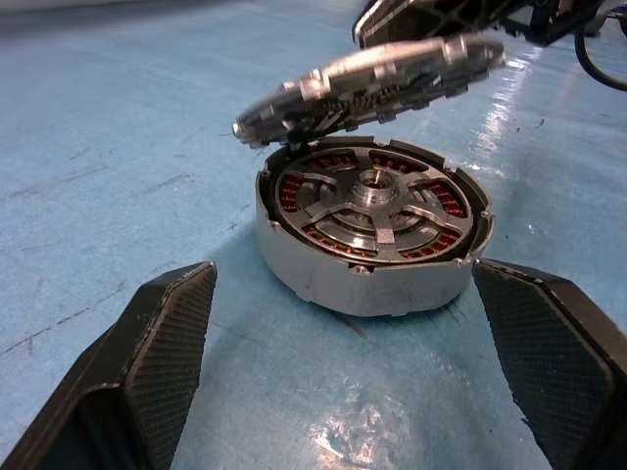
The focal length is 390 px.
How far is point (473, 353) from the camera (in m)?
0.134
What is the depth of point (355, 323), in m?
0.141
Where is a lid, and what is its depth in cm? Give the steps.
Pixel: (379, 82)
Edges: (237, 120), (503, 53)
Size in pixels = √((503 − 237)² + (120 − 53)²) = 274 px
Actual size ≈ 7.9 cm
Distance = focal length × actual size / size in pixels = 390 × 7.9 / 274 = 11.2 cm
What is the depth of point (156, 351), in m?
0.068
